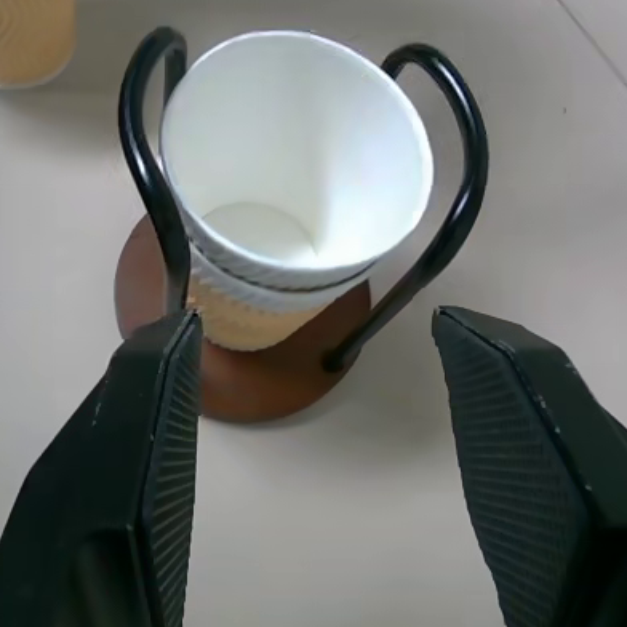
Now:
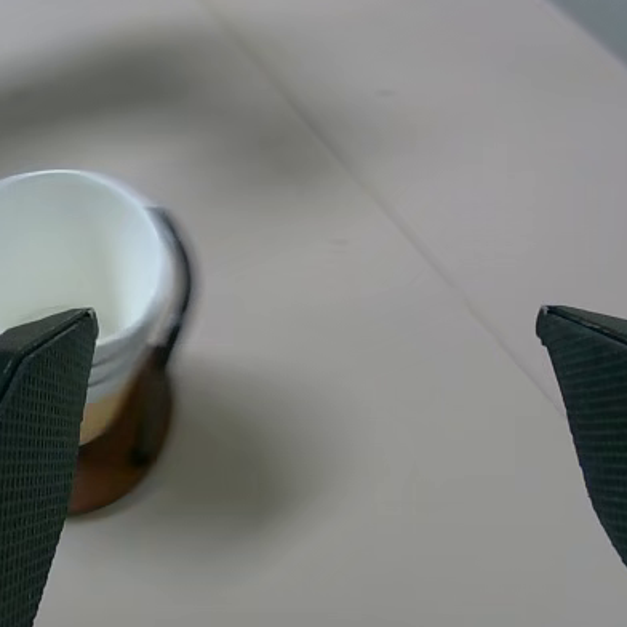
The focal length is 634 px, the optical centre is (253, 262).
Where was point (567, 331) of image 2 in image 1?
on the gripper
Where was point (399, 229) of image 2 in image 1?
[625, 106]
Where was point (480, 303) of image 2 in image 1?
out of view
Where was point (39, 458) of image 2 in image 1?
on the gripper
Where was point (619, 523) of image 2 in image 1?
on the gripper
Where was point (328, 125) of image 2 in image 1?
out of view
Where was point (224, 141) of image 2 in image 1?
out of view
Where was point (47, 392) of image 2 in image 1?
on the gripper
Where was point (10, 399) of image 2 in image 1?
on the gripper
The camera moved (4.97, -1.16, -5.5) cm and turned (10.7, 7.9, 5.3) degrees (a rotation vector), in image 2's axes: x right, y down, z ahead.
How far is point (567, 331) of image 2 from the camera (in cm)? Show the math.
In image 1: it moves with the camera, so can't triangulate
Depth: about 9.5 cm
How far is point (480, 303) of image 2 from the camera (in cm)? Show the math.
In image 1: out of view, so can't triangulate
Depth: about 41.8 cm
